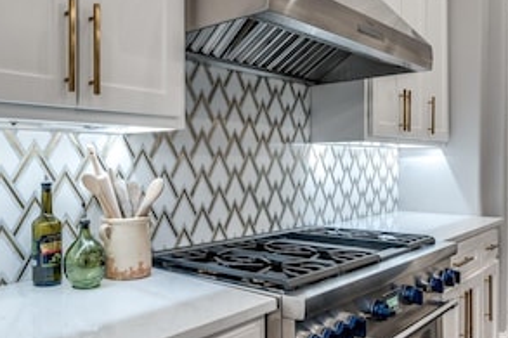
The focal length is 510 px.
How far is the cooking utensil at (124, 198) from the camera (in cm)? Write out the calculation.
Opposite edges: (118, 173), (130, 218)
Physical span ~ 14.0 cm
Span in the image = sqrt((130 - 118)**2 + (218 - 173)**2) = 47 px
Distance = focal length * physical span / span in the image = 510 * 14.0 / 47 = 151.9 cm
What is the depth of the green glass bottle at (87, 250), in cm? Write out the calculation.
Opposite edges: (85, 218), (84, 289)
Physical span ~ 19.5 cm
Span in the image = sqrt((85 - 84)**2 + (289 - 218)**2) = 71 px
Distance = focal length * physical span / span in the image = 510 * 19.5 / 71 = 140.1 cm
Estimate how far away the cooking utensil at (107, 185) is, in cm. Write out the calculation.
Opposite edges: (93, 145), (119, 218)
Physical span ~ 22.7 cm
Span in the image = sqrt((119 - 93)**2 + (218 - 145)**2) = 77 px
Distance = focal length * physical span / span in the image = 510 * 22.7 / 77 = 150.4 cm
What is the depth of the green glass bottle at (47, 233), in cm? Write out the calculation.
Opposite edges: (47, 180), (46, 286)
Physical span ~ 29.6 cm
Span in the image = sqrt((47 - 46)**2 + (286 - 180)**2) = 106 px
Distance = focal length * physical span / span in the image = 510 * 29.6 / 106 = 142.4 cm
